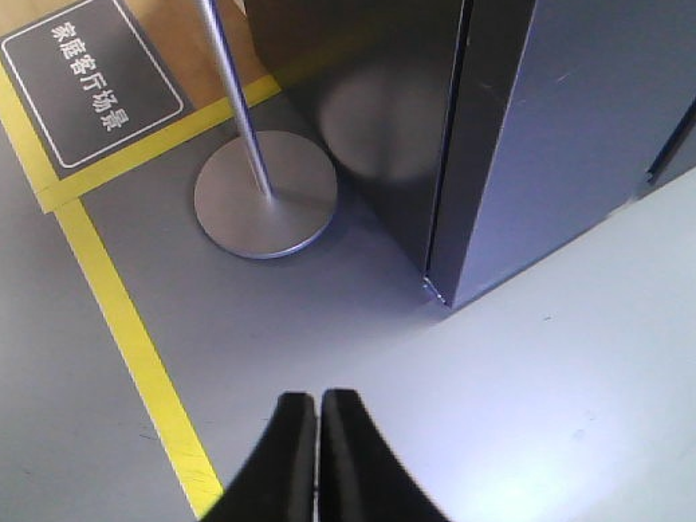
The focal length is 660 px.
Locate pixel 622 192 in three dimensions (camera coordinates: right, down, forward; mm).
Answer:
(428, -107, 1060)

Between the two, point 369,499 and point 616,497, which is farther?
point 616,497

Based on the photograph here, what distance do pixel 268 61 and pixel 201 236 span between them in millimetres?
376

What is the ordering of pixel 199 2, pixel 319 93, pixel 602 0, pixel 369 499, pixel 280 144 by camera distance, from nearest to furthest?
pixel 369 499 → pixel 602 0 → pixel 199 2 → pixel 319 93 → pixel 280 144

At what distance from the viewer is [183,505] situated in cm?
101.5

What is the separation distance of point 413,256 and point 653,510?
505 mm

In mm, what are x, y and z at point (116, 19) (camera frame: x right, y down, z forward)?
(-523, -545, 1471)

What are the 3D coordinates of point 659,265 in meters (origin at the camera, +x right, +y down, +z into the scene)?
(0.506, 0.006, 1.114)

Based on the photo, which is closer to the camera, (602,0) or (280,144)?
(602,0)

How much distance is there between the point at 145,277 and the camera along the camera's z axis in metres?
1.191

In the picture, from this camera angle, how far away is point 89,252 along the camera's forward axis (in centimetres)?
122.0

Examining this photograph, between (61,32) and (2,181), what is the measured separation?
39.3 centimetres

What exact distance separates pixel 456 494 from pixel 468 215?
43.2cm

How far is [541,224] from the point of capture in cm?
96.6

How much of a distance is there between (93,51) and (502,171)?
107.8cm

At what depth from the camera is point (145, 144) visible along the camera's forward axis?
4.329 feet

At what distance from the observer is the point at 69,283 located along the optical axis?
1.194 meters

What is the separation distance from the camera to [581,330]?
107.5 cm

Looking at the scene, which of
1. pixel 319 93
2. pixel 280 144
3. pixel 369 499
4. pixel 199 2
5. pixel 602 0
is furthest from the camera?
pixel 280 144

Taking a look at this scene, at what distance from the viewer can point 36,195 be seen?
1.282 m

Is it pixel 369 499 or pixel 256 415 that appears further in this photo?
pixel 256 415

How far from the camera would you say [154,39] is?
4.723 feet

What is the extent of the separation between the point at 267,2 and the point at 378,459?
1.098m
